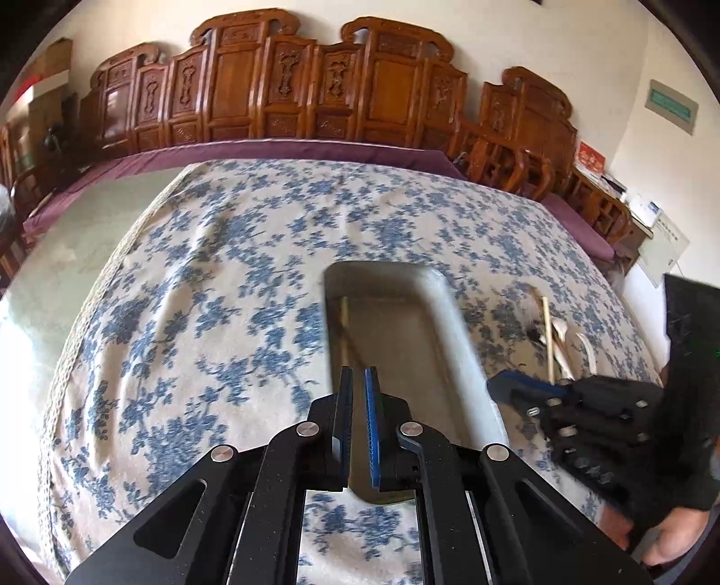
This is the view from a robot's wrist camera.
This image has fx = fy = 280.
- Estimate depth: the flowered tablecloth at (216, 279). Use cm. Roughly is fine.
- Roughly 29 centimetres from the viewpoint.
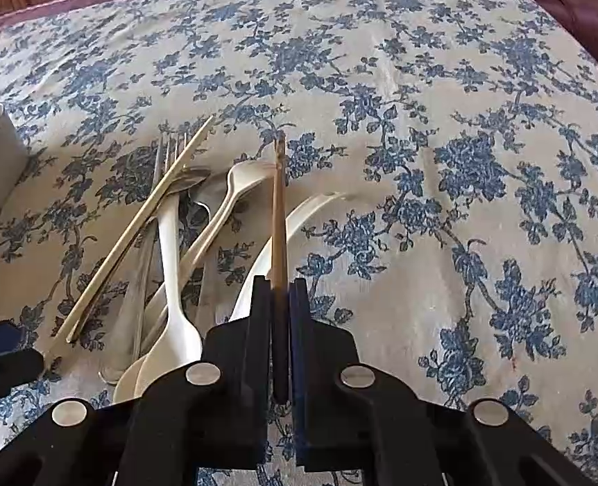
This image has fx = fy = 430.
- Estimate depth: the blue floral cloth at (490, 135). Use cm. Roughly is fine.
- Roughly 28 centimetres from the viewpoint.
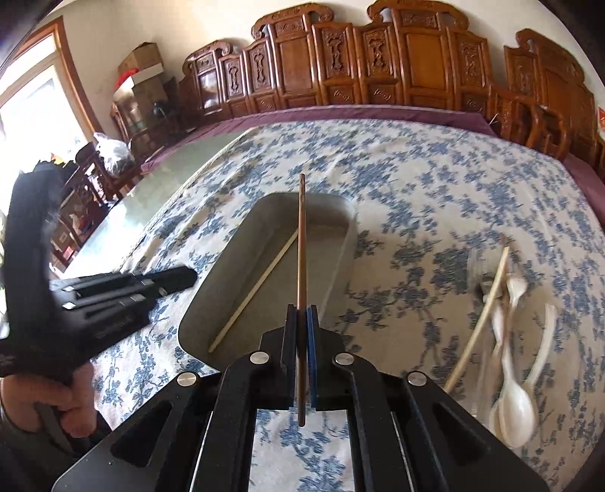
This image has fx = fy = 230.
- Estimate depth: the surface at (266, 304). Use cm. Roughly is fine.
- Roughly 25 centimetres from the viewpoint.
